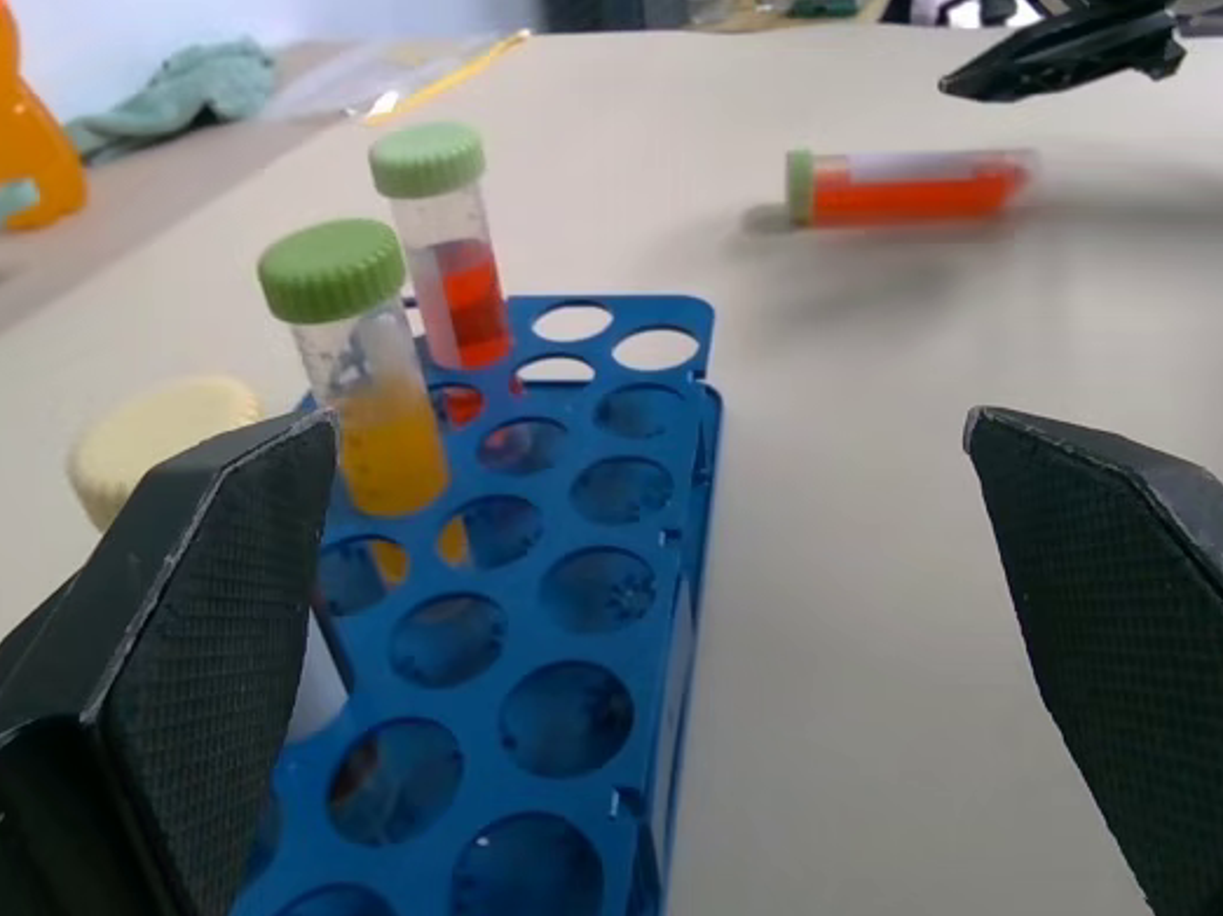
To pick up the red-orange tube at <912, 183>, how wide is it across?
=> 3.3 cm
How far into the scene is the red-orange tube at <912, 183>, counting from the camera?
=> 42.6 cm
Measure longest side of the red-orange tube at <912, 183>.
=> 10.7 cm
